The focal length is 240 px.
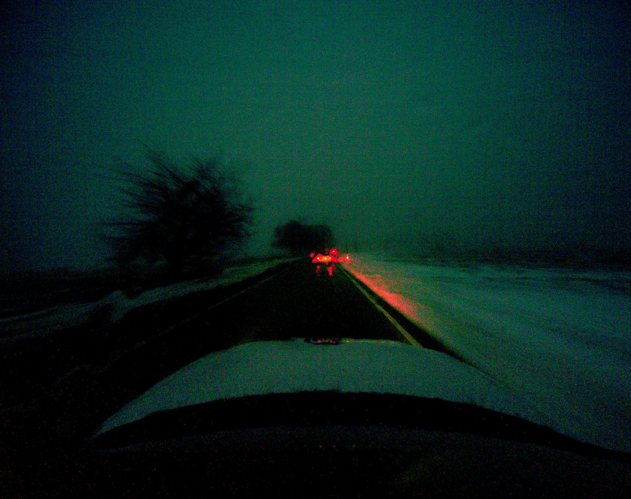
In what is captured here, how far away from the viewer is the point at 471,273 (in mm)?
14882

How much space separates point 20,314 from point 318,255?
19.6 meters

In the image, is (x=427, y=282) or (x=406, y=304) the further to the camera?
(x=427, y=282)

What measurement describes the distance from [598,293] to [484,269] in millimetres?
9022

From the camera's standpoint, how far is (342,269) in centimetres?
1793

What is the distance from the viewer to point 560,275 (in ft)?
42.2

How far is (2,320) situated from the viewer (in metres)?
5.27

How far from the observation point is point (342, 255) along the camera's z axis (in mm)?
24292

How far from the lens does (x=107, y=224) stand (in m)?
11.0

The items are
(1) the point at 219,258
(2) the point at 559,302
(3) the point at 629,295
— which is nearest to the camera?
(2) the point at 559,302

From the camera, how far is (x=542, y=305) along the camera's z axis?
21.1ft

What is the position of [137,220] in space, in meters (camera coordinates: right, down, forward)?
(-9.06, -1.36, 11.73)

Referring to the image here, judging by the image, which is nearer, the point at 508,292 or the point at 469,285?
the point at 508,292

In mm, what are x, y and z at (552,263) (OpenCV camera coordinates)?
(19492, 1246, 19807)

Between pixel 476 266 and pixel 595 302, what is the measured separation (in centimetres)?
1281

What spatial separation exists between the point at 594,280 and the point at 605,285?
117 cm

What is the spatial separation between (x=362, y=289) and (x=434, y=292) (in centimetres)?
245

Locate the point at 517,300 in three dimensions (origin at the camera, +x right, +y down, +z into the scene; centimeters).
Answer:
(590, 154, 704)

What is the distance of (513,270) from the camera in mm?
15343

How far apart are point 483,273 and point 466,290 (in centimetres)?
721

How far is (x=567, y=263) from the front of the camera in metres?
19.4

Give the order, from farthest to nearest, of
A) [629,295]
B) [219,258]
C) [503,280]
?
[219,258], [503,280], [629,295]

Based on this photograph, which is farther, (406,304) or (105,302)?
(105,302)
